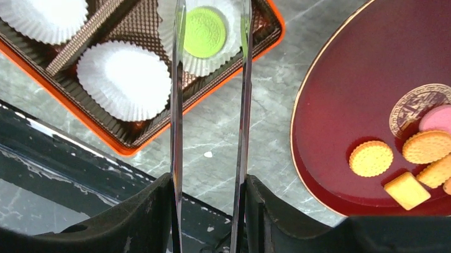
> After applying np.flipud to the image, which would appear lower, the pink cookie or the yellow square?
the pink cookie
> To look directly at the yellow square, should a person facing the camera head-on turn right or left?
left
